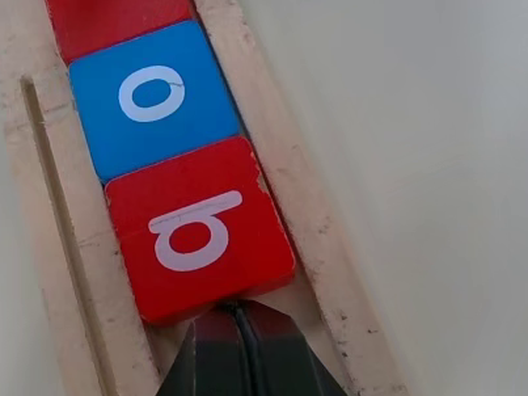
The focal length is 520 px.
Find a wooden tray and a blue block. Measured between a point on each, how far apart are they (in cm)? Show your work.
Wooden tray: pixel (115, 359), depth ≈ 10.1 cm
Blue block: pixel (144, 117), depth ≈ 10.7 cm
Offset in the image plane ≈ 4.9 cm
Depth offset = 10.7 − 10.1 = 0.6 cm
Distance = √(offset in the image plane² + depth offset²) = √(4.9² + 0.6²) = 4.9 cm
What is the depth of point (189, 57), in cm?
11.2
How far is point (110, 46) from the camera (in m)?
0.114
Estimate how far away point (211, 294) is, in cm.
9.4
